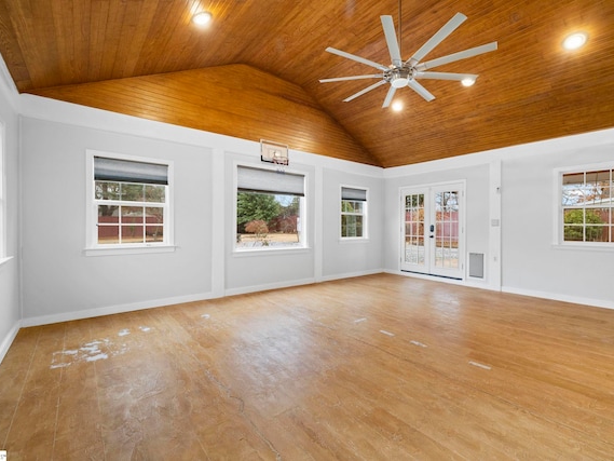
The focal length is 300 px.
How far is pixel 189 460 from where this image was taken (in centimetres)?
163

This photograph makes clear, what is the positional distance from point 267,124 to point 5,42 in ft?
11.5

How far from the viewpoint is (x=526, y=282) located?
17.1 feet

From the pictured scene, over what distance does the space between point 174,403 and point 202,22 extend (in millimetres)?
3617

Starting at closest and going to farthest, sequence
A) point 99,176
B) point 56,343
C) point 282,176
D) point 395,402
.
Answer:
1. point 395,402
2. point 56,343
3. point 99,176
4. point 282,176

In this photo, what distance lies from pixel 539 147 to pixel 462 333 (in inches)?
149

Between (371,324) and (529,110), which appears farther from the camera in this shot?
(529,110)

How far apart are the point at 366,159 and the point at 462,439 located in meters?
6.35

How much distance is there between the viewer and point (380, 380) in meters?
2.40

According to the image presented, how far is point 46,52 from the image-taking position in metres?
2.94

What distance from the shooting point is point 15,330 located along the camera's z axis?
11.4ft

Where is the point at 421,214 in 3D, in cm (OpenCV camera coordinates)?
(270, -38, 693)

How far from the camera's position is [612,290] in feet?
14.1

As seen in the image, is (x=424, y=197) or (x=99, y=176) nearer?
(x=99, y=176)

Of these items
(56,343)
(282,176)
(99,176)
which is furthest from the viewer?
(282,176)

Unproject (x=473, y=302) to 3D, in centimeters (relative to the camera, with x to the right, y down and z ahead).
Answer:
(267, 116, 470)

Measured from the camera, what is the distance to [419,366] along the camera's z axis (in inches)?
103

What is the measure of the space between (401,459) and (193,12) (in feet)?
13.2

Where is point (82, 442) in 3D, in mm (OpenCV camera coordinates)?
(-1288, 1218, 1795)

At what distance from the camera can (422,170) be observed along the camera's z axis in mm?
6830

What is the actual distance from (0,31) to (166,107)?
2.14 meters

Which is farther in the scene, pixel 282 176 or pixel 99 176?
pixel 282 176

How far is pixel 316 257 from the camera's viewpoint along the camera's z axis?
6352 millimetres
